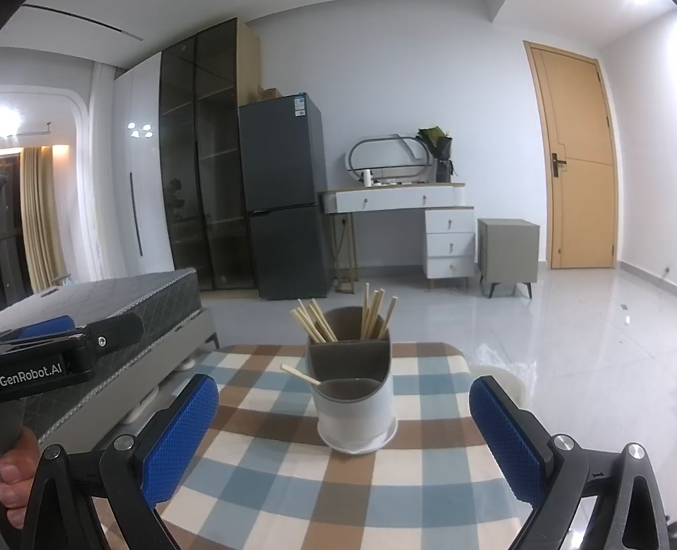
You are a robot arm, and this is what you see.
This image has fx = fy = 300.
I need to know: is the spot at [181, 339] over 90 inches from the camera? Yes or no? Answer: No
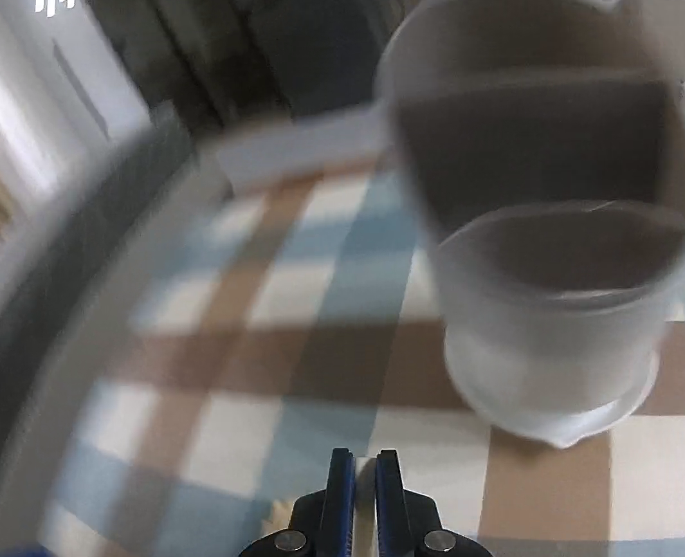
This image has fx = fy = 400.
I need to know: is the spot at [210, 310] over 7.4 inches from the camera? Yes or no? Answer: Yes
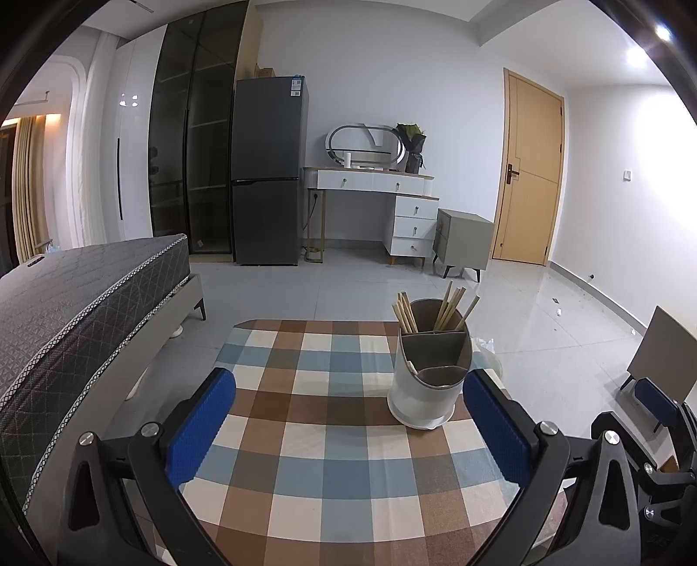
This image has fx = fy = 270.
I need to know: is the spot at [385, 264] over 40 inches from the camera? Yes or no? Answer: Yes
